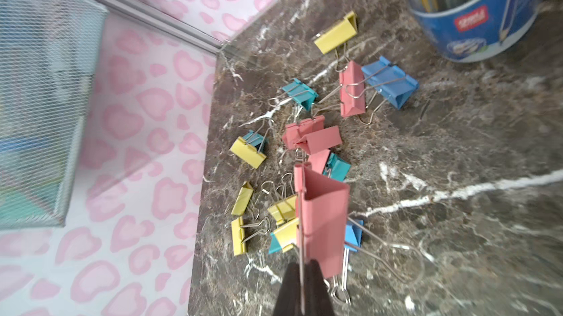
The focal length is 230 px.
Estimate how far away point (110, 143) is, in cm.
47.1
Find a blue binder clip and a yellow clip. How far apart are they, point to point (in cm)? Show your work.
Blue binder clip: at (387, 79), depth ≈ 21.5 cm
Yellow clip: at (241, 149), depth ≈ 34.4 cm
Gap in the image plane ≈ 18.2 cm
Depth gap = 34.4 - 21.5 = 12.9 cm
Straight-line distance = √(gap in the image plane² + depth gap²) = √(18.2² + 12.9²) = 22.3 cm
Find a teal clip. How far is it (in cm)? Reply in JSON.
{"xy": [338, 168], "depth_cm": 24.1}
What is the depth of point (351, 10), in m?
0.279
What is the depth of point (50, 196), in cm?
33.4
